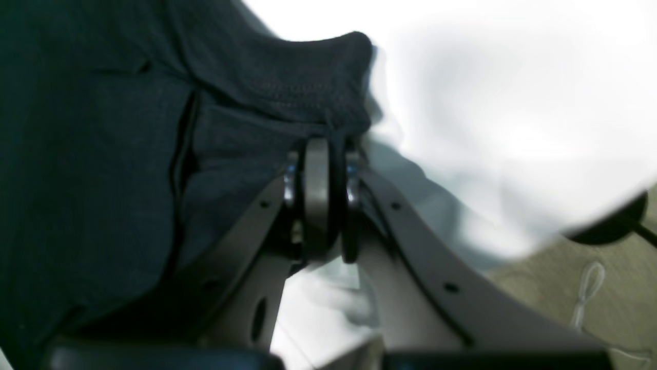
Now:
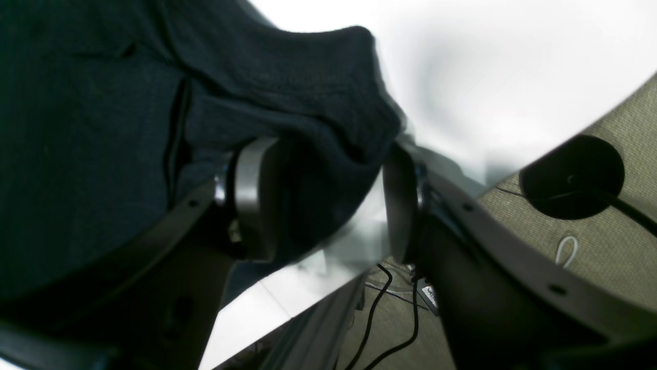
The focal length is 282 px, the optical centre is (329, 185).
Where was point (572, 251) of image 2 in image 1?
[599, 278]
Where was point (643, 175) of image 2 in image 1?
out of view
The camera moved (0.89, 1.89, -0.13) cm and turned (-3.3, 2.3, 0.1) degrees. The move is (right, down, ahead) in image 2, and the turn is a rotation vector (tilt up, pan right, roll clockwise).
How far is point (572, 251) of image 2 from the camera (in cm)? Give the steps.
In image 1: (599, 278)
Lens distortion: small
Corrected for the turn = (599, 278) rotated by (3.3, -2.3, -0.1) degrees = (574, 257)
Shift in y = 257 - 251 = 6 px, too small to triangulate
Depth by eye ≈ 74.1 cm
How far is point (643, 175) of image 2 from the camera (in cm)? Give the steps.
In image 1: out of view, so can't triangulate
Depth by eye ≈ 64.9 cm
